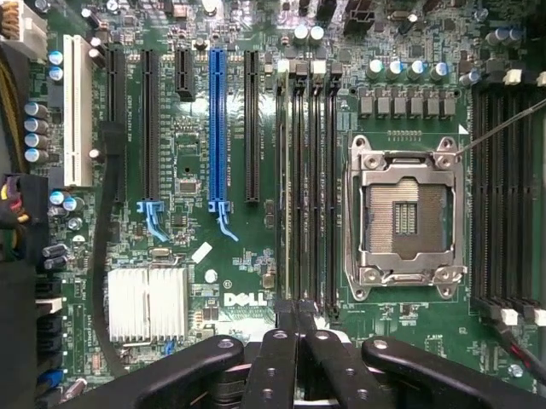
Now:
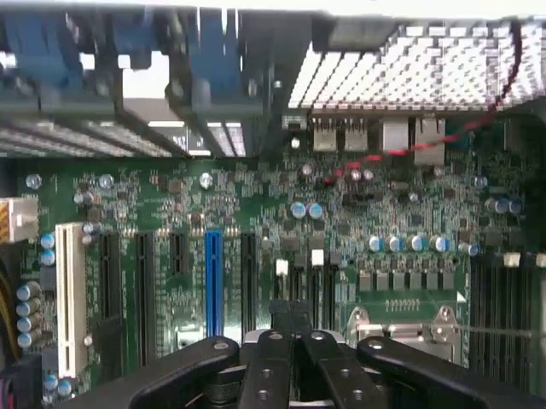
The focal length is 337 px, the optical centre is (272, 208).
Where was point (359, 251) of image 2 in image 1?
[360, 81]
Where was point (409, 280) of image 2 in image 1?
[411, 106]
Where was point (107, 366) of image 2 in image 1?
[110, 180]
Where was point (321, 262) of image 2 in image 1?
[322, 72]
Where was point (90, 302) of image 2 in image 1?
[95, 125]
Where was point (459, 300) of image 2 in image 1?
[461, 133]
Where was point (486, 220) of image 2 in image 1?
[487, 53]
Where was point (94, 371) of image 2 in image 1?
[98, 195]
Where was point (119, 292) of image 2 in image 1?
[125, 115]
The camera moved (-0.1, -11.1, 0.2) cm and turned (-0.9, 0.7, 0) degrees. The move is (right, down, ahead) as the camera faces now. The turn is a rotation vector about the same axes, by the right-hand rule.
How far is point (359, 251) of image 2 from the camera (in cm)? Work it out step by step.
Same point in image 1: (360, 81)
Lens distortion: small
With the camera's turn undone = (360, 81) rotated by (0.9, -0.7, 0) degrees = (356, 75)
Parallax in y = 75 - 251 = -176 px
Pixels from centre = 75 - 208 = -133 px
Depth = (focal length * move down - pixels from centre * move ahead) / parallax = (337 * (-11.1) - (-133) * 0.2) / (-176) = (-3740.7 - (-26.6)) / (-176) = -3714.1 / (-176) = 21.1 cm
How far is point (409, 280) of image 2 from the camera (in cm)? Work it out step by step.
Same point in image 1: (411, 106)
Lens distortion: small
With the camera's turn undone = (411, 106) rotated by (0.9, -0.7, 0) degrees = (407, 101)
Parallax in y = 101 - 280 = -179 px
Pixels from centre = 101 - 208 = -107 px
Depth = (focal length * move down - pixels from centre * move ahead) / parallax = (337 * (-11.1) - (-107) * 0.2) / (-179) = (-3740.7 - (-21.4)) / (-179) = -3719.3 / (-179) = 20.8 cm
